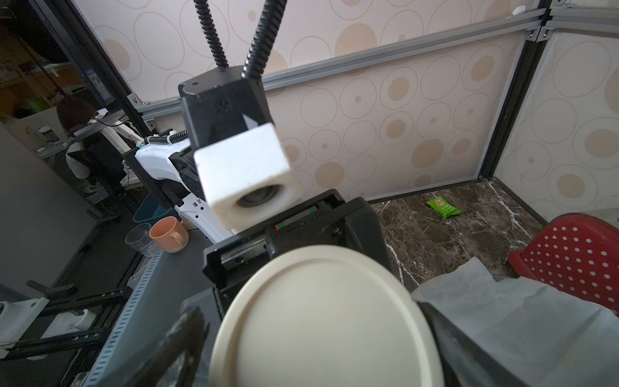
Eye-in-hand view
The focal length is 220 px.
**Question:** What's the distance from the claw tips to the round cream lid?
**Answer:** 21 millimetres

